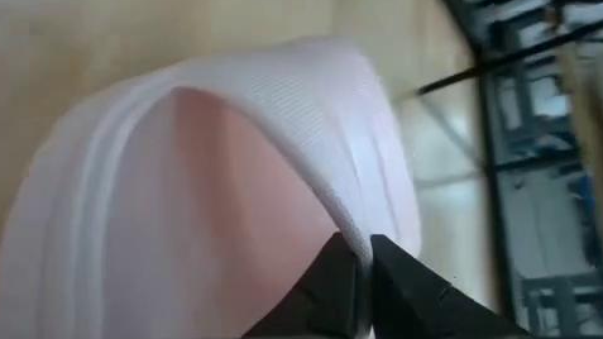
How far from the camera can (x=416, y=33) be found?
477mm

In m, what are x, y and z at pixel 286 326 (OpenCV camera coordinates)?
(-0.002, 0.023, 0.061)

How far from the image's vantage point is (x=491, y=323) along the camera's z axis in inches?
2.41

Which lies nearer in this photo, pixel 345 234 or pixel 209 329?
pixel 345 234

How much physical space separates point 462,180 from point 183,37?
37.5 cm

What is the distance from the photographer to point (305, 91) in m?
0.11

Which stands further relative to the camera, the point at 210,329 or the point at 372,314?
the point at 210,329

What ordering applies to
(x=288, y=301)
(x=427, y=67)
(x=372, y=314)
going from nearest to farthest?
(x=288, y=301), (x=372, y=314), (x=427, y=67)

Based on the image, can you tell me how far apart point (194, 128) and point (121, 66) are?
66mm

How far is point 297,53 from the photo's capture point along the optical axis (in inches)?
4.85

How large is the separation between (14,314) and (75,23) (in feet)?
0.35

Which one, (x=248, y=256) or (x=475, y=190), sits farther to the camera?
(x=475, y=190)

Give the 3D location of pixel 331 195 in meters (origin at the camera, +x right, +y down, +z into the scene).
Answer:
(0.007, 0.006, 0.094)

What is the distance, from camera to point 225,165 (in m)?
0.14

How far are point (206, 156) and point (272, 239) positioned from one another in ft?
0.12

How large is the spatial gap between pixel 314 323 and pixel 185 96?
8.2 cm

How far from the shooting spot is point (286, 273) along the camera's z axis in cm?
14.7

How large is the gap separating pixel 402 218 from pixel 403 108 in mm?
274

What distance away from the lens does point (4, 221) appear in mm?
131

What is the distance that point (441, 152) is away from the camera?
1.457 ft

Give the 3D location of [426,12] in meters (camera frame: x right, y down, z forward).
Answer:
(0.163, -0.205, 0.530)

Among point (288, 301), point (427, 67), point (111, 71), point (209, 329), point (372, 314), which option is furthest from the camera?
point (427, 67)

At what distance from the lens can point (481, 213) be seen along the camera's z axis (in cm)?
50.4
